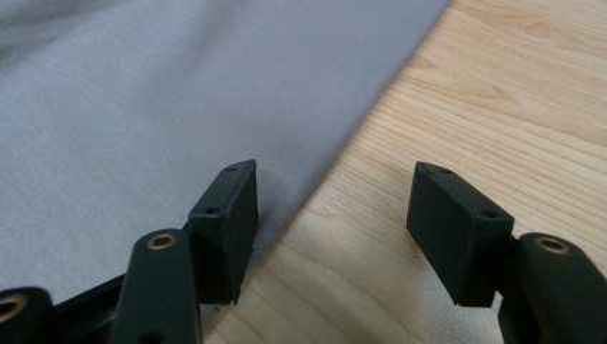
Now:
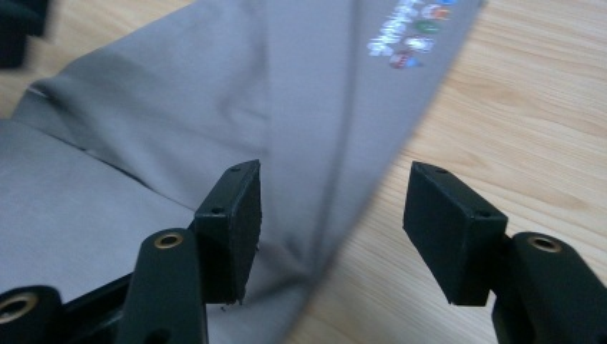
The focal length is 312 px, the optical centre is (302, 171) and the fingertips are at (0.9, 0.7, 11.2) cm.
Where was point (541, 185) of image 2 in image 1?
[580, 122]
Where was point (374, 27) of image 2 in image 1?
out of view
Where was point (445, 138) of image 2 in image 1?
[464, 69]
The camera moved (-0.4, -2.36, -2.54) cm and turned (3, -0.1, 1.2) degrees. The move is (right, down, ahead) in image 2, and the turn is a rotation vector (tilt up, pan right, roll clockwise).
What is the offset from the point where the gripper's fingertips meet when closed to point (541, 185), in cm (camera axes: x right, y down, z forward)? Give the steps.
In image 1: (580, 122)
Lens distortion: small
Without the rotation = (580, 122) rotated by (-3, 0.1, -1.2) degrees = (578, 133)
Shift in y = 133 - 185 = -52 px
Pixels from centre = 133 - 171 = -38 px
Depth = (focal length * move down - pixels from centre * move ahead) / shift = (312 * (-2.36) - (-38) * (-2.54)) / (-52) = (-736.32 - 96.52) / (-52) = -832.84 / (-52) = 16.0 cm
Right of the camera = (x - centre x) * depth / focal length = (541 - 302) * 16.0 / 312 = 12.3 cm
Down from the camera = (y - centre y) * depth / focal length = (185 - 171) * 16.0 / 312 = 0.7 cm
From the fingertips = (right, down, depth) - fingertips = (12.3, 0.7, 16.0) - (0.9, 0.7, 11.2) = (11.4, 0.0, 4.8) cm
Would closing now pinch that exact spot? no
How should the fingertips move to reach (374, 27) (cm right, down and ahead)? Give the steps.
In image 1: out of view, so can't triangulate
Depth by eye: about 23.5 cm
Right of the camera = (x - centre x) * depth / focal length = (374 - 302) * 23.5 / 312 = 5.4 cm
Down from the camera = (y - centre y) * depth / focal length = (27 - 171) * 23.5 / 312 = -10.8 cm
From the fingertips = (right, down, depth) - fingertips = (5.4, -10.8, 23.5) - (0.9, 0.7, 11.2) = (4.5, -11.5, 12.3) cm
Would closing now pinch that exact spot? no
